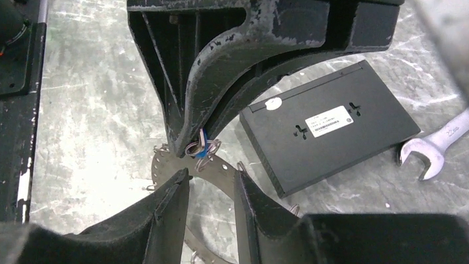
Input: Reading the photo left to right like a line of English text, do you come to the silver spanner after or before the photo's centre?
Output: After
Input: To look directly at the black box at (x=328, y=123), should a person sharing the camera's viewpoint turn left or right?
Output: Right
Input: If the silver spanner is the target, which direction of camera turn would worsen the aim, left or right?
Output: Left
